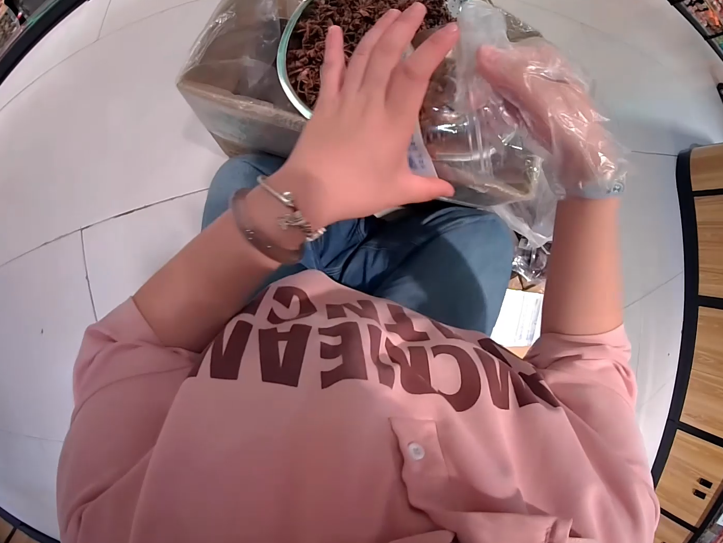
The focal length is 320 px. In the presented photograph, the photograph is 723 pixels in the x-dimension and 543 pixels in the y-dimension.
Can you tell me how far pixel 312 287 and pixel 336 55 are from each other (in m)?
0.229

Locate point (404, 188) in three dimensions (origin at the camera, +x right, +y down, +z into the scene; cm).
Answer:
(2.8, -5.6, 21.0)

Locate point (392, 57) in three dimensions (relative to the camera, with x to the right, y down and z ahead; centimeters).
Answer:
(1.5, -12.5, 15.8)

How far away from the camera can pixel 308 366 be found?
0.618 feet

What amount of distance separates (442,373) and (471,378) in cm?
2.2

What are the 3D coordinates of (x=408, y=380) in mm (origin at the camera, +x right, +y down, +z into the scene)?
(30, 72, 202)

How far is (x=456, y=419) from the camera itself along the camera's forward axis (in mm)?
177

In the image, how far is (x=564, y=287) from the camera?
0.793ft

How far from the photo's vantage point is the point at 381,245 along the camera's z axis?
1.846ft

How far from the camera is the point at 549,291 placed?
10.48 inches

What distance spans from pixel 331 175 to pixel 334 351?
0.361 feet

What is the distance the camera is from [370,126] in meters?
0.175

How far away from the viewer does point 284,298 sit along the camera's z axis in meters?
0.287

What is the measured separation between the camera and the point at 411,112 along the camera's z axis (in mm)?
171

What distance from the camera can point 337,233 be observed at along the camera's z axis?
54.4 centimetres
